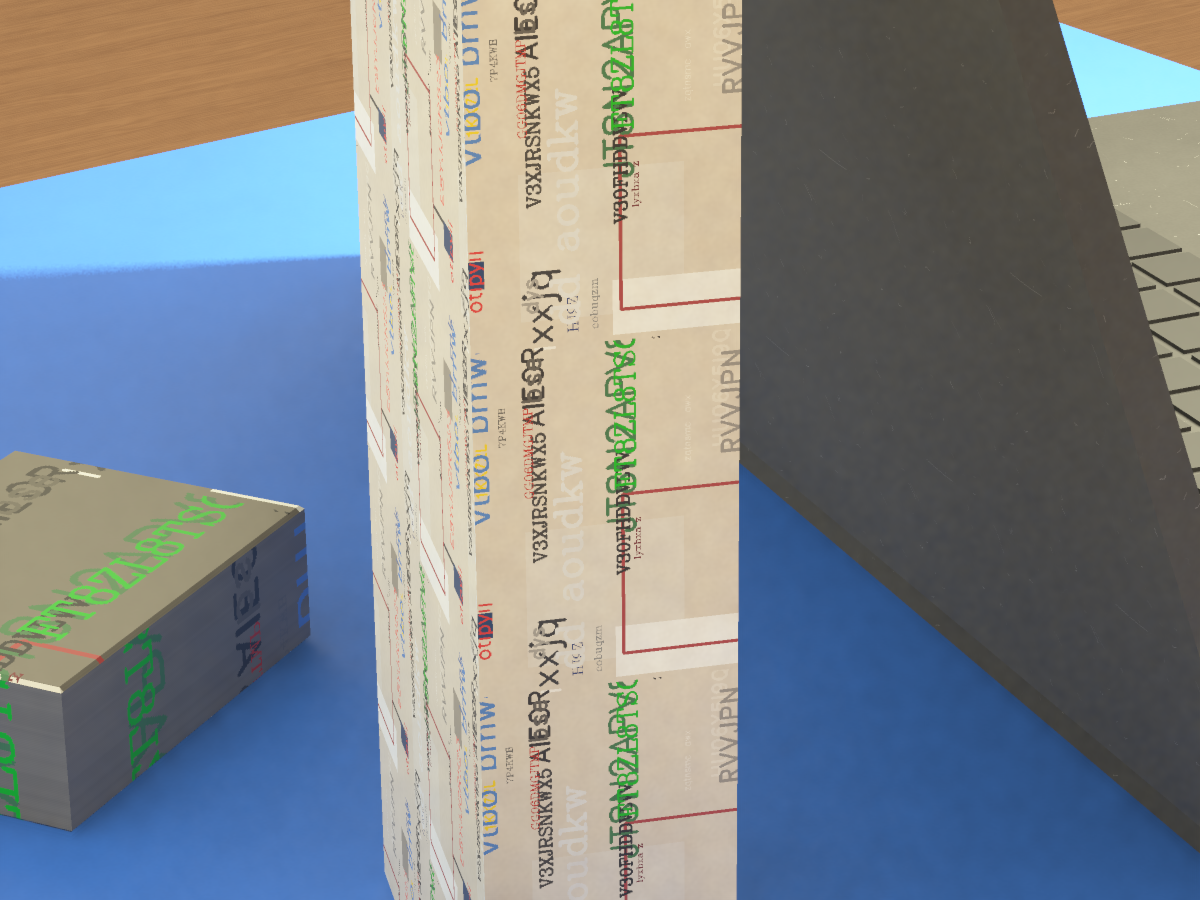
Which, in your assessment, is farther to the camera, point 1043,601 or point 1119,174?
point 1119,174

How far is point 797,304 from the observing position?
67.4cm

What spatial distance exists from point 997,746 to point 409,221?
192 mm

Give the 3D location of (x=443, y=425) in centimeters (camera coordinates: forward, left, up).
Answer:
(50.4, 2.2, 0.3)

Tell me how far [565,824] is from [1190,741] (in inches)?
5.25

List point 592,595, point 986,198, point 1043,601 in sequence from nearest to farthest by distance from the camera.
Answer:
point 592,595
point 986,198
point 1043,601

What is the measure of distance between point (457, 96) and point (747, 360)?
266 mm

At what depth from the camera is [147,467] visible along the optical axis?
2.542 feet

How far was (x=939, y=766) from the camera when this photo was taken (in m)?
0.646

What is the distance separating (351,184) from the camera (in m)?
0.946

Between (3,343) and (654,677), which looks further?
(3,343)

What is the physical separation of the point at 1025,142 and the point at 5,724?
21.6cm

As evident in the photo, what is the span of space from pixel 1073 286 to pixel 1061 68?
38mm

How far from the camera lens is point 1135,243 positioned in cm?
86.1

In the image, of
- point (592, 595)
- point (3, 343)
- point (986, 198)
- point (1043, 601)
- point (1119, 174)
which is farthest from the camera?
point (1119, 174)

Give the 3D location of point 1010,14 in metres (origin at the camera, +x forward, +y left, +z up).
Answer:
(0.509, -0.059, 0.063)

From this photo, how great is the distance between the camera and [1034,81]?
1.688 ft

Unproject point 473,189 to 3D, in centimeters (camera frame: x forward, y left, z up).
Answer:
(46.7, 1.7, 3.4)

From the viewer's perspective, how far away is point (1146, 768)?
62.1cm

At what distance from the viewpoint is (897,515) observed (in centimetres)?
68.4

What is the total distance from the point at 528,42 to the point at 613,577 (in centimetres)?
7.9

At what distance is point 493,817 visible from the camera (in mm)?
505
